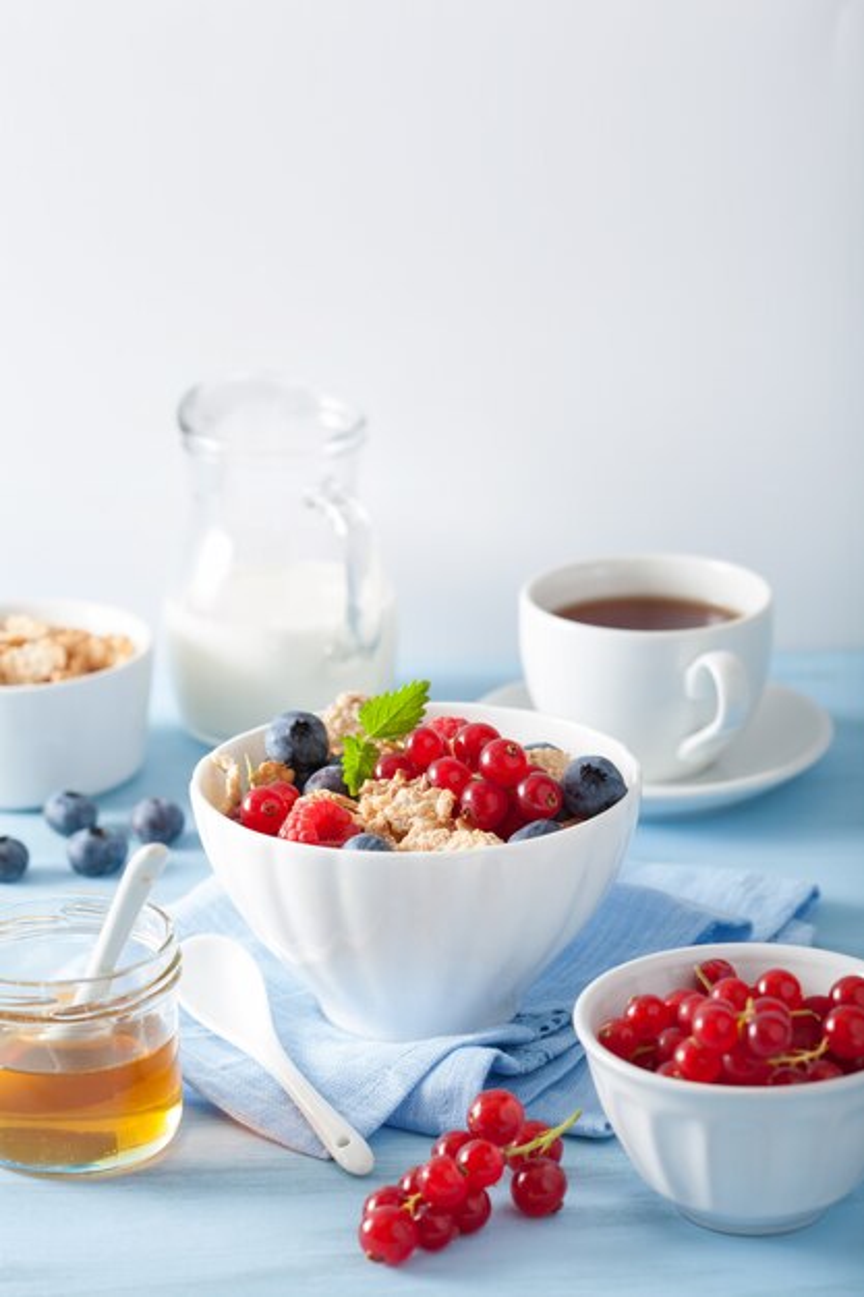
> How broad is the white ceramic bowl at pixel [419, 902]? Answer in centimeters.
11.7 centimeters.
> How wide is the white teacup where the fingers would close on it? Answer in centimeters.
9.7 centimeters.
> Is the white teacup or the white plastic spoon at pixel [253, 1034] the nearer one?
The white plastic spoon.
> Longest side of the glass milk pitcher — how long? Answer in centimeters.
14.2 centimeters.
